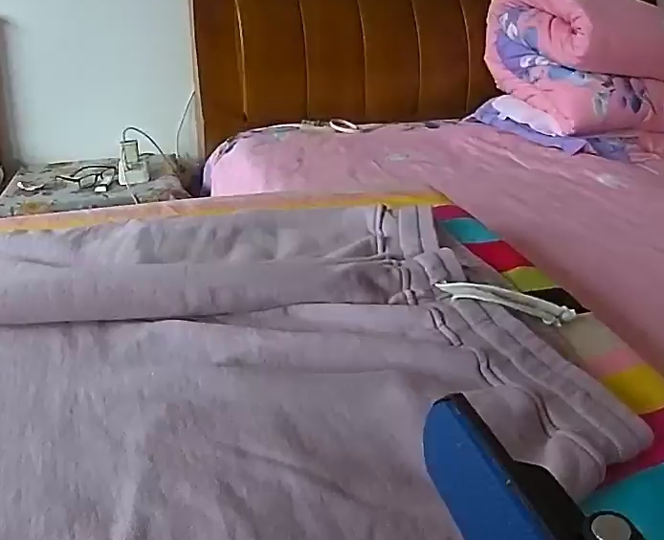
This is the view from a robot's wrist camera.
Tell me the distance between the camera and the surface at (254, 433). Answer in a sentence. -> It's about 0.341 m away.
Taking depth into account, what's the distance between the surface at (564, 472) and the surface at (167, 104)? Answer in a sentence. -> They're about 1.625 m apart.
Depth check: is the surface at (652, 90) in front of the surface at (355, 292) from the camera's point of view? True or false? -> false
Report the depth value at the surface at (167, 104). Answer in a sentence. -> I'd estimate 1.682 m.
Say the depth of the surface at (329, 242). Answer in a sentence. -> That's 0.595 m.
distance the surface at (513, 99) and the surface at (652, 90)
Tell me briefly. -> roughly 0.421 m
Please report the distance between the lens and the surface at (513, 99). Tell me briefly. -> Maybe 1.603 m.
